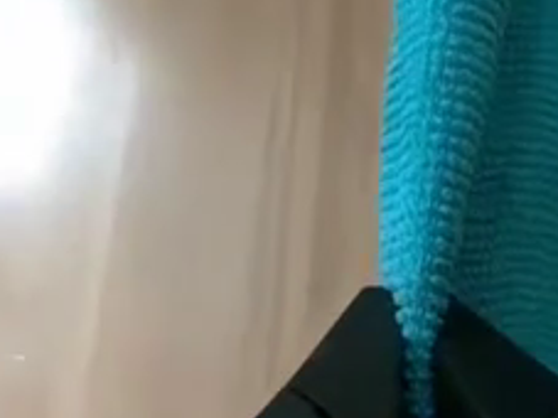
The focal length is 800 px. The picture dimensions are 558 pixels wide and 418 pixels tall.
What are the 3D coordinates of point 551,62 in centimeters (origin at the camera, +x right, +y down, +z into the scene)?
(4.4, -2.4, 12.5)

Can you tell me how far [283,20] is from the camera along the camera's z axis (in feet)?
0.698

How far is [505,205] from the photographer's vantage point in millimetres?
116

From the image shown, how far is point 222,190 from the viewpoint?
212mm

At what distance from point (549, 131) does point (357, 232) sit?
7.3 cm

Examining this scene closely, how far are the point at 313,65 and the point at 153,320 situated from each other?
0.079m

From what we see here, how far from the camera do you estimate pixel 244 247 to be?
20.5cm

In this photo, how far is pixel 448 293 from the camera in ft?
0.320

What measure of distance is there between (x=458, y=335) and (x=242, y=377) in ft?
0.385

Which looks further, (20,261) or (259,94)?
(20,261)

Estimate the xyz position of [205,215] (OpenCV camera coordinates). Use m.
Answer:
(-0.019, 0.002, 0.213)

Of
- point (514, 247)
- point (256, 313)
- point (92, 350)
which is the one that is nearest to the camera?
point (514, 247)

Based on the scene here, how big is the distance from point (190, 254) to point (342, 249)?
4.5 centimetres

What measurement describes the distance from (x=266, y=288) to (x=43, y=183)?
88mm

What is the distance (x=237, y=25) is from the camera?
0.723ft

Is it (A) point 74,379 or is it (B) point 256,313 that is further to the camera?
(A) point 74,379

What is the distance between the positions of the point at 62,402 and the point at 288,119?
0.101 meters

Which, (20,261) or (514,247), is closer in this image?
(514,247)

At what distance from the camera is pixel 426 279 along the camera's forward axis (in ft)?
0.308

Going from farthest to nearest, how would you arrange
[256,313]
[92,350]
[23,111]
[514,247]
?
[23,111] → [92,350] → [256,313] → [514,247]

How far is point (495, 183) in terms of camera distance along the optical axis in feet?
0.378

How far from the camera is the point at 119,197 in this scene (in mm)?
230

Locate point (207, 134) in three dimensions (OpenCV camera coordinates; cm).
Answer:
(-1.9, -2.0, 21.8)
